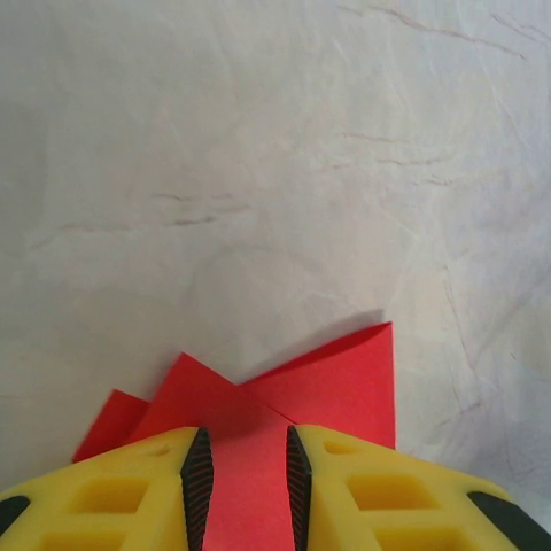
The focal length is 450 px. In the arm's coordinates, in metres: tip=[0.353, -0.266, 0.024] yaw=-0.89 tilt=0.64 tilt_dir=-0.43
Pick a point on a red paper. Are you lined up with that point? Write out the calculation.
Red paper: at (249, 517)
Spot straight below the gripper: (231, 436)
Error right in the picture ≈ 0.006 m
Error up in the picture ≈ -0.024 m
Picture right, in the arm's axes = (cos(yaw), sin(yaw)) = (cos(-0.89), sin(-0.89)) = (0.629, -0.777)
Picture up, in the arm's axes = (-sin(yaw), cos(yaw)) = (0.777, 0.629)
Move = error right × picture right + error up × picture up = 0.006 × (0.629, -0.777) + (-0.024) × (0.777, 0.629) = (-0.015, -0.020) m
Goal = tip + move = (0.353, -0.266) + (-0.015, -0.020) = (0.338, -0.286) m
Distance to move = √((-0.015)² + (-0.020)²) = 0.025 m
Lined up (within 0.02 m)? 0.025 ≥ 0.02, so no
